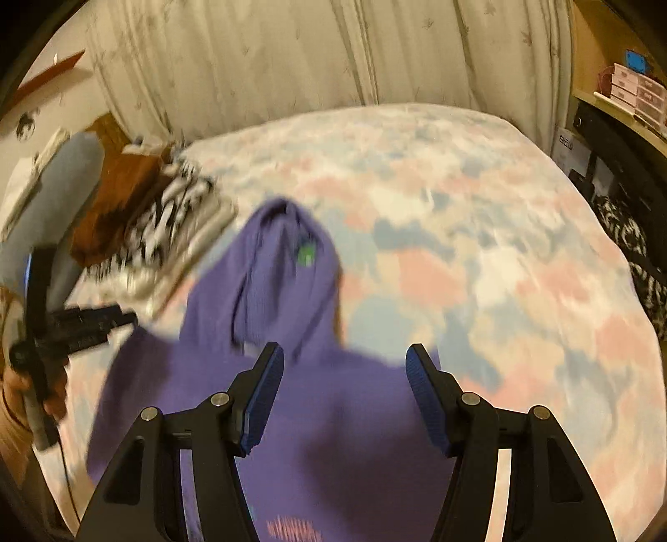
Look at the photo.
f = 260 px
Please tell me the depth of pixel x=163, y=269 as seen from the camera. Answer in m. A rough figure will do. The depth is 0.38 metres.
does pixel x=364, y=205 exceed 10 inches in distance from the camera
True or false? true
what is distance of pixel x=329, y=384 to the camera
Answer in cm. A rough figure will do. Roughly 24 centimetres.
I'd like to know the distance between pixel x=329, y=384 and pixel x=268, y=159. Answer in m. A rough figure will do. roughly 0.64 metres
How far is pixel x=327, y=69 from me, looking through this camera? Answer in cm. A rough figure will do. It's about 85 centimetres away.
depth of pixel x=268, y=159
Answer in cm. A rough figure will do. Its depth is about 65 centimetres.
